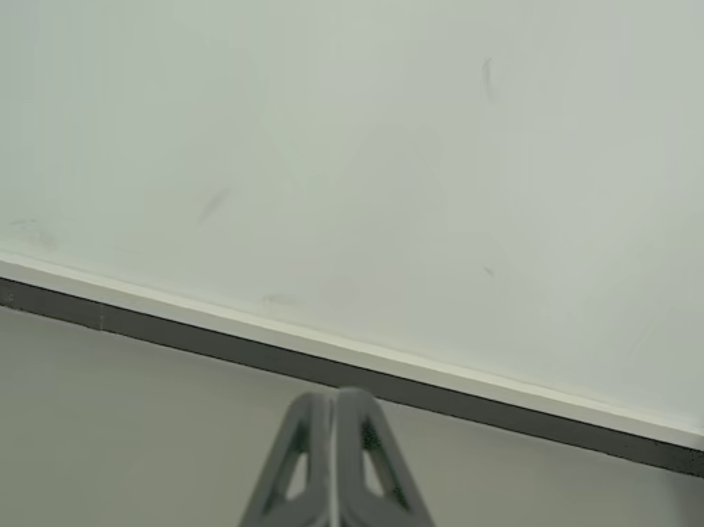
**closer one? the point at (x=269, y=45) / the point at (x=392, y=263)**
Should be the point at (x=269, y=45).

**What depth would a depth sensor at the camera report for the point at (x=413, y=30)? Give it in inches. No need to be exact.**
I'd say 22 inches.

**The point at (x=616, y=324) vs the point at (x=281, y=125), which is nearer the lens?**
The point at (x=281, y=125) is nearer.

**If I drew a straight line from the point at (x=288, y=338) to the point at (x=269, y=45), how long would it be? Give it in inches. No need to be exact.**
Around 12 inches, point to point.

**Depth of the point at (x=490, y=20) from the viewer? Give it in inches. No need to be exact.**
22 inches from the camera.

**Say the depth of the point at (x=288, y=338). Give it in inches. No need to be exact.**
It's about 28 inches away.

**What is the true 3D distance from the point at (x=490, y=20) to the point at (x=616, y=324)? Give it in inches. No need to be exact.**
It comes to 13 inches.

